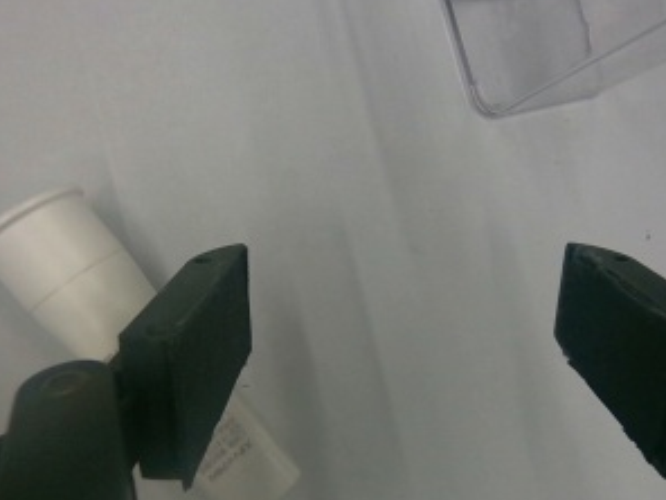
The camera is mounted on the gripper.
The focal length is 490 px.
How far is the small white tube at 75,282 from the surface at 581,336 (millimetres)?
Roughly 107 millimetres.
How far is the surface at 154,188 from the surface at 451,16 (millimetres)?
Roughly 112 millimetres.
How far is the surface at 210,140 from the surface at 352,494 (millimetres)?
Roughly 110 millimetres.
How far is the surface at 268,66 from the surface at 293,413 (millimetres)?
Roughly 102 millimetres.
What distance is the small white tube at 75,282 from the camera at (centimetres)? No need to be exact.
I'd say 11 centimetres.
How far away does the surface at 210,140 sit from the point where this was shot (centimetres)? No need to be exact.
Estimated at 14 centimetres.
